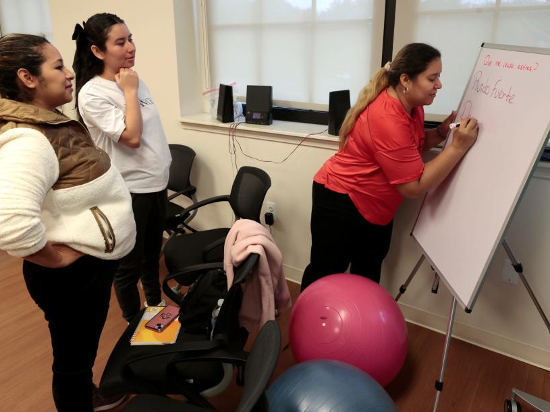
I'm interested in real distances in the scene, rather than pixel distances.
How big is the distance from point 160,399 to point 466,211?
1.21 m

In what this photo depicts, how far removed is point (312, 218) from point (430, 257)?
57 centimetres

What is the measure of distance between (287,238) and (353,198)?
37.1 inches

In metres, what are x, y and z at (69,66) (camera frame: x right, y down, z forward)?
(-1.63, -1.11, 3.45)

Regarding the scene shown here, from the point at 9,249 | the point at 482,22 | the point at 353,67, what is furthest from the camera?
the point at 353,67

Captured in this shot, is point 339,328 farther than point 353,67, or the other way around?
point 353,67

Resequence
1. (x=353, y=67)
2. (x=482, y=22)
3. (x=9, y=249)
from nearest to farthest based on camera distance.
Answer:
(x=9, y=249)
(x=482, y=22)
(x=353, y=67)

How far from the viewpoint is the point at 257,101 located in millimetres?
2714

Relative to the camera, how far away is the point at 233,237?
1618 mm

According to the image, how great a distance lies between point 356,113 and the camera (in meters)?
1.83

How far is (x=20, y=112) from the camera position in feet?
3.67

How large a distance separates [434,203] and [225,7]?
193 centimetres

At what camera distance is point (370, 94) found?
180 cm

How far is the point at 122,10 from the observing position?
2.98 m

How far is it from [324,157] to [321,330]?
104 centimetres

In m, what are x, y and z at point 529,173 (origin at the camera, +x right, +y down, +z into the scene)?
(0.76, -0.10, 1.32)

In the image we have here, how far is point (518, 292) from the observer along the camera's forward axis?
6.76 ft

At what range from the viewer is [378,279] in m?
2.23

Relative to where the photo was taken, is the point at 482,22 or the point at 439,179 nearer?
the point at 439,179

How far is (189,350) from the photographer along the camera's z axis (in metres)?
1.37

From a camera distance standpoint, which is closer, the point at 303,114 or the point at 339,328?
the point at 339,328

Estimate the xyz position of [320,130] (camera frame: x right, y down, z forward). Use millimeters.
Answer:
(261, -438, 2545)

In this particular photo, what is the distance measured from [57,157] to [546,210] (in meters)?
1.91
